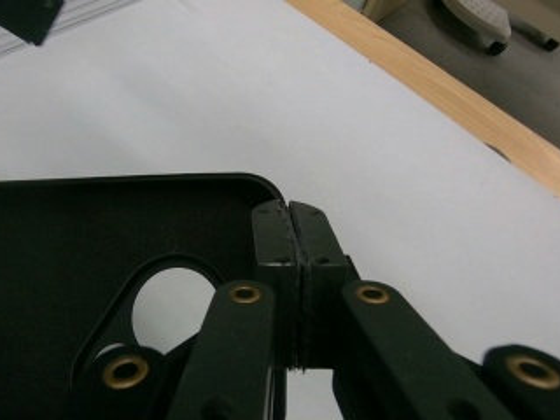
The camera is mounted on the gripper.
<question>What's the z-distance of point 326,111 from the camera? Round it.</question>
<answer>I'd say 32 cm.</answer>
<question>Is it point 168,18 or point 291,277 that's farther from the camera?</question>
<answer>point 168,18</answer>
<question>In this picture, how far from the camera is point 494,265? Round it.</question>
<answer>Around 29 cm.</answer>
